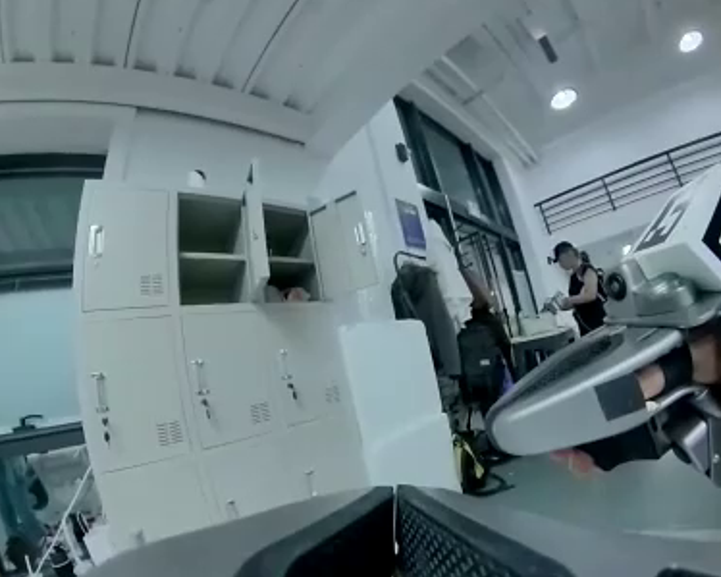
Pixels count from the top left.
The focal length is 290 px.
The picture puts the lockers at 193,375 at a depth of 83.1 centimetres.
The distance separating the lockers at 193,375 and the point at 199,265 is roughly 44.0 centimetres.
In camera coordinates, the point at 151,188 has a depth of 93.7 centimetres.
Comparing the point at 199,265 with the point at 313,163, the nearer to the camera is the point at 199,265.
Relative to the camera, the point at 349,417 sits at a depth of 110.5 centimetres.
